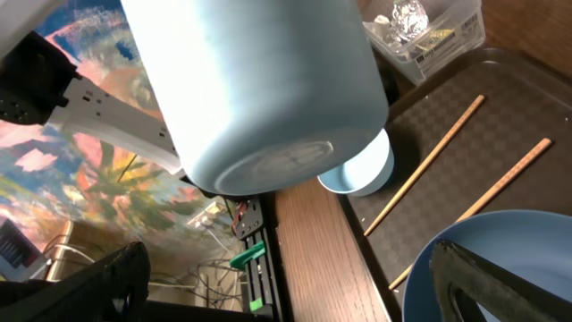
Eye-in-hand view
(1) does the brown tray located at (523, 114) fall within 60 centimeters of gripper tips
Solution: yes
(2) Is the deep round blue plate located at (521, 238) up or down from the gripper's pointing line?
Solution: down
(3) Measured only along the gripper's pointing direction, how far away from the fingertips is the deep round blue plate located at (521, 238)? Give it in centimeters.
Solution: 14.9 centimeters
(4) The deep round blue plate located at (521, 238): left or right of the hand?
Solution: right
